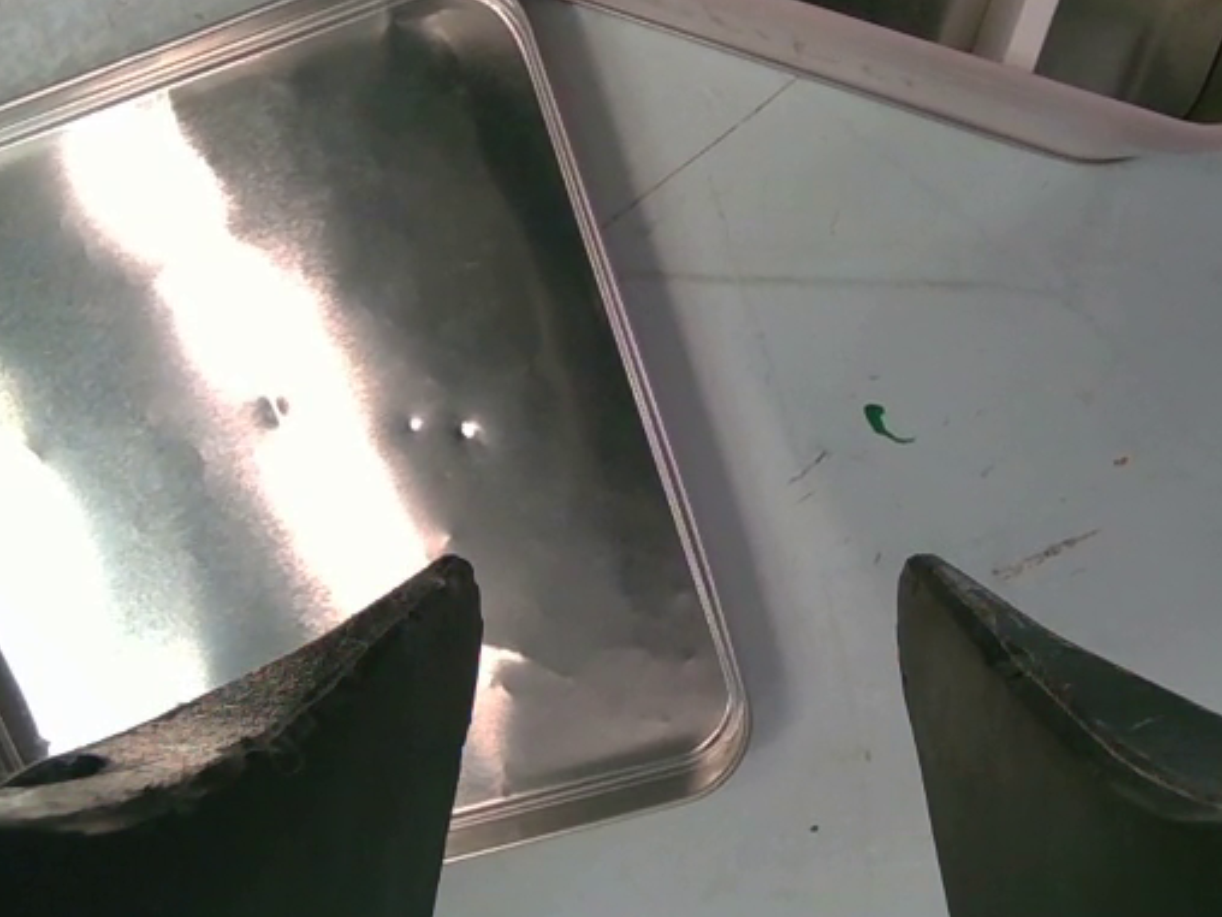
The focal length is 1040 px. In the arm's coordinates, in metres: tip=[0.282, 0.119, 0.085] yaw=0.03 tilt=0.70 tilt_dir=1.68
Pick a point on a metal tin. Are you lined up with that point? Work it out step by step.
Metal tin: pixel (186, 330)
Spot straight below the gripper: (711, 466)
Error right in the image: about -0.116 m
Error up in the image: about 0.029 m
Image right, in the arm's axes = (cos(yaw), sin(yaw)) = (cos(0.03), sin(0.03)) = (1.000, 0.030)
Image up, in the arm's axes = (-sin(yaw), cos(yaw)) = (-0.030, 1.000)
Move = error right * image right + error up * image up = -0.116 * (1.000, 0.030) + 0.029 * (-0.030, 1.000) = (-0.117, 0.026) m
Target = tip + move = (0.282, 0.119) + (-0.117, 0.026) = (0.165, 0.145) m
Distance to move = sqrt((-0.117)^2 + 0.026^2) = 0.120 m
Lined up (within 0.02 m)? 0.120 >= 0.02, so no
